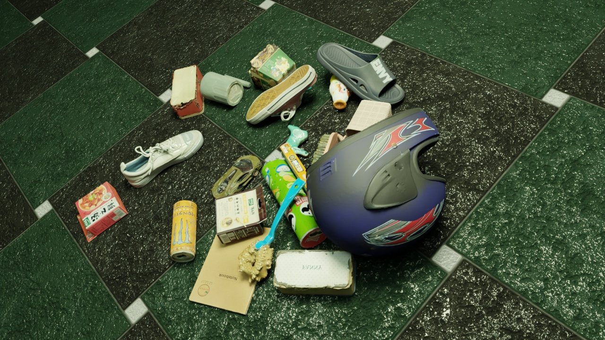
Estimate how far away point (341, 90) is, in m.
1.162
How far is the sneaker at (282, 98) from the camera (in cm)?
121.1
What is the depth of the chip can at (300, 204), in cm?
102.7
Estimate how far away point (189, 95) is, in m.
1.306
